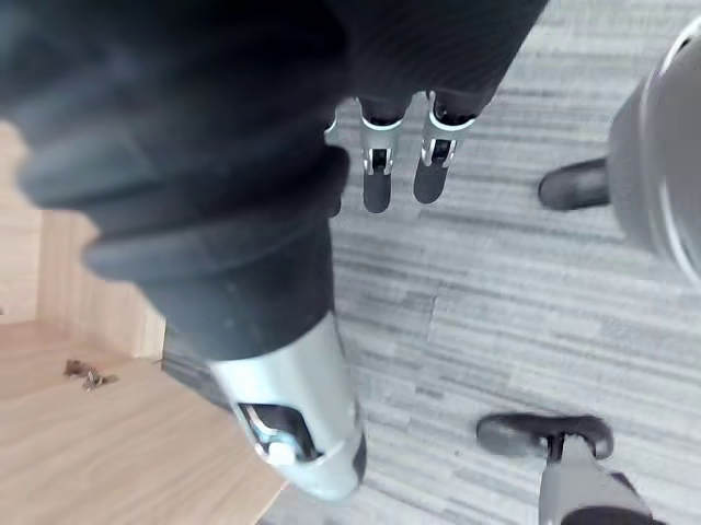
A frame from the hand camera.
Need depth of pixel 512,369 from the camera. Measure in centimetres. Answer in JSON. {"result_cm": 54.9}
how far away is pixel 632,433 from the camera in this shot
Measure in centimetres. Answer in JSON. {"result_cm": 49.4}
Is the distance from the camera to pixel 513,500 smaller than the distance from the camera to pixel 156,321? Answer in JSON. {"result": true}
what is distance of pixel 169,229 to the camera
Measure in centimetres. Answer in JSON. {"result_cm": 4.7}
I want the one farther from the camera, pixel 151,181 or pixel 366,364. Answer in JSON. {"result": "pixel 366,364"}
